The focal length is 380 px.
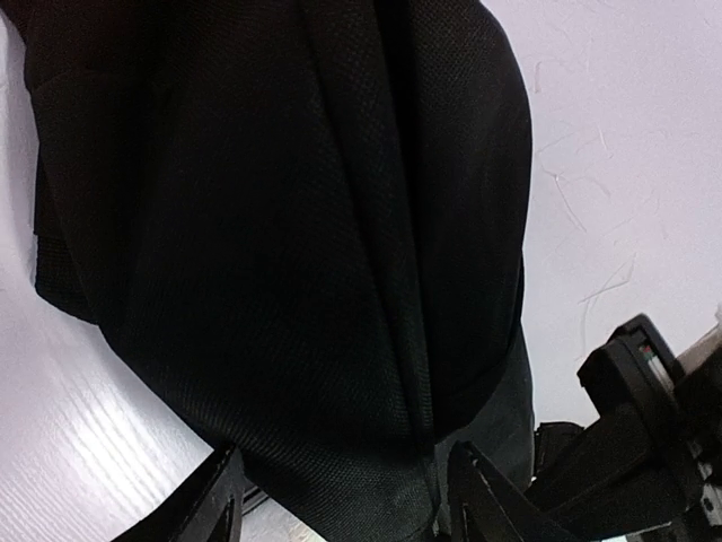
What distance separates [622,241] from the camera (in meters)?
0.471

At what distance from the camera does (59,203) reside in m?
0.096

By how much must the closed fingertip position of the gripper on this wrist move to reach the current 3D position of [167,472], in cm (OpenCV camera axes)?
(-8.1, 3.9, 4.5)

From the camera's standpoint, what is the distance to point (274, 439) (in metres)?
0.085

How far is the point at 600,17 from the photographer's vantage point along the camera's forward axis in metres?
0.360

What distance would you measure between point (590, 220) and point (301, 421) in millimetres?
548

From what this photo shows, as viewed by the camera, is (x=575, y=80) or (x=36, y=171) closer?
(x=36, y=171)

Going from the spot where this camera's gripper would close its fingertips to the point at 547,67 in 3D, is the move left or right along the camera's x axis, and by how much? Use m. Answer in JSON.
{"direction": "right", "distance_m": 0.265}

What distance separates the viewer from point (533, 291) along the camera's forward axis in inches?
22.74

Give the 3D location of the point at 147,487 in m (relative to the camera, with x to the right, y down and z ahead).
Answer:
(-0.087, 0.095, 0.129)

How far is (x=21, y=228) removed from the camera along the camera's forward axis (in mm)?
99

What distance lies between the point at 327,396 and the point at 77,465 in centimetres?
11.1

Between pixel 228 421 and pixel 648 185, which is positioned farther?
pixel 648 185

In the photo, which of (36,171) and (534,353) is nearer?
(36,171)

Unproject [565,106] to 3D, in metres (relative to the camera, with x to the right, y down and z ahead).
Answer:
(0.293, -0.215, 0.439)

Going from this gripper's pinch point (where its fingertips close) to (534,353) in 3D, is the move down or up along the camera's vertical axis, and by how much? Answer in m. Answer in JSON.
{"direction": "down", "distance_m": 0.108}

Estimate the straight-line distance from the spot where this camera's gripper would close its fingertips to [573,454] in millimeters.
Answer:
77

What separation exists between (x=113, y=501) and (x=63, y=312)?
0.080 meters

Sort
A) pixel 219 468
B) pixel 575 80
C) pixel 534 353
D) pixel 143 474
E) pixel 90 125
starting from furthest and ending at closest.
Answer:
pixel 534 353, pixel 575 80, pixel 143 474, pixel 90 125, pixel 219 468

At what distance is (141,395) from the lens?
0.134 metres

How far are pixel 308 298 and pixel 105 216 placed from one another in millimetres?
72

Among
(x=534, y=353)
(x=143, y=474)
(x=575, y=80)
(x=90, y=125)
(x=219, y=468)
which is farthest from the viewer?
(x=534, y=353)

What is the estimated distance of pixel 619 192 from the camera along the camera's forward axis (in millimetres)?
446

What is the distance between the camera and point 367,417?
87mm

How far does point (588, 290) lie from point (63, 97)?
0.645 m

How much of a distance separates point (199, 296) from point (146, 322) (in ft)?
0.067

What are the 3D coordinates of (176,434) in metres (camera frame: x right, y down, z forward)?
(-0.076, 0.074, 0.145)
